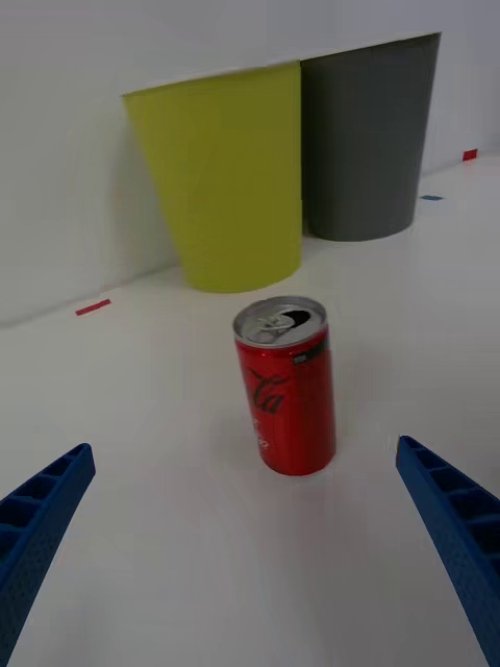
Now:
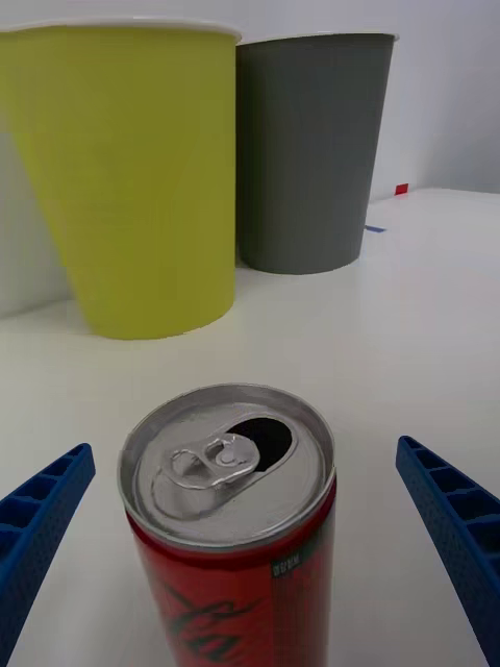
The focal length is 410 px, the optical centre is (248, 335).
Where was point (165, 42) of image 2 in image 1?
[248, 82]
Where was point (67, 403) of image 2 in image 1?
[184, 332]
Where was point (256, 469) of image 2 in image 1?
[292, 327]
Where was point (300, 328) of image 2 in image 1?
[350, 283]
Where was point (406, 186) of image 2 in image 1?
[475, 151]
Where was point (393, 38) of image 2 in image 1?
[437, 34]
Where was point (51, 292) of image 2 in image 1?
[164, 260]
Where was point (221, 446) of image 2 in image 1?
[277, 320]
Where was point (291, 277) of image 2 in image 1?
[349, 244]
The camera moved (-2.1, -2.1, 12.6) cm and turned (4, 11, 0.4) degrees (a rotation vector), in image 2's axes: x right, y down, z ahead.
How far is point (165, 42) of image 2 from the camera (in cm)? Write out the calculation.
Match in image 1: (248, 82)
Lens distortion: small
With the camera's turn undone = (248, 82) rotated by (-4, -11, -0.4) degrees = (168, 116)
Shift in y = 116 − 42 = 74 px
Pixels from centre = 116 − 335 = -219 px
Depth = (focal length × move down − pixels from centre × move ahead) ÷ shift = (410 × (-2.1) − (-219) × 12.6) ÷ 74 = (-861 − (-2759.4)) ÷ 74 = 1898.4 ÷ 74 = 25.7 cm
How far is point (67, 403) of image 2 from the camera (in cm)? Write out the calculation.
Match in image 1: (184, 332)
Lens distortion: small
With the camera's turn undone = (184, 332) rotated by (-4, -11, -0.4) degrees = (100, 362)
Shift in y = 362 − 403 = -41 px
Pixels from centre = 362 − 335 = 27 px
Depth = (focal length × move down − pixels from centre × move ahead) ÷ shift = (410 × (-2.1) − 27 × 12.6) ÷ (-41) = (-861 − 340.2) ÷ (-41) = -1201.2 ÷ (-41) = 29.3 cm
